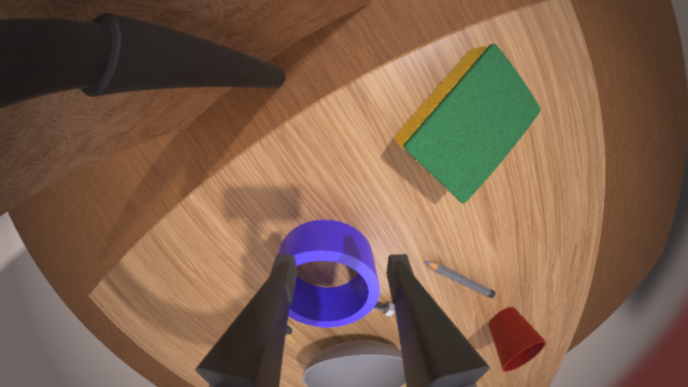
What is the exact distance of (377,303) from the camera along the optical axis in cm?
25.7

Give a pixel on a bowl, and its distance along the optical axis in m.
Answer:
(356, 367), 0.325 m

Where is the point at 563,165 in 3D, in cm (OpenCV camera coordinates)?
(25.6, -3.3, 20.8)

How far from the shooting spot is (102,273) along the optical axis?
129.6cm

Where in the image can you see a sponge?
[470, 122]

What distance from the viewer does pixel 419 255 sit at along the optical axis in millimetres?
244

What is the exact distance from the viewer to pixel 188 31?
0.326 m

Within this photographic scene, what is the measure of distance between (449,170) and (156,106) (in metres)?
0.714

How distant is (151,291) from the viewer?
0.268 metres

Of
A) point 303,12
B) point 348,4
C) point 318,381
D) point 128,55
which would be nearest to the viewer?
point 128,55

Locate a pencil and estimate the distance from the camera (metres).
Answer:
[461, 278], 0.248 metres

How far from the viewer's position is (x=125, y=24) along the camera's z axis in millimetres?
132

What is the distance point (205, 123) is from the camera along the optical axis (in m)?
0.925

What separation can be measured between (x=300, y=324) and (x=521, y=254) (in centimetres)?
29.7

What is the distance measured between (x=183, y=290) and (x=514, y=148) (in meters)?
0.421

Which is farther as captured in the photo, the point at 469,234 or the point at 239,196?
the point at 469,234

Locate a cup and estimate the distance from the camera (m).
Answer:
[514,339], 0.240 m

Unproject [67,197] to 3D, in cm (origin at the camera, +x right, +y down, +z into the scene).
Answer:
(-209.0, 2.8, 102.4)

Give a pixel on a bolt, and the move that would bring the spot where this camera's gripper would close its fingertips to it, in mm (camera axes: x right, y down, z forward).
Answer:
(385, 307), offset (48, 92, 133)

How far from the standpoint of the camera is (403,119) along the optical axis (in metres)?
0.191

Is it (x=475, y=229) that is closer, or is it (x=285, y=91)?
(x=475, y=229)

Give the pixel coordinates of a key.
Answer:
(289,334)

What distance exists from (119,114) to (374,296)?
2.046ft
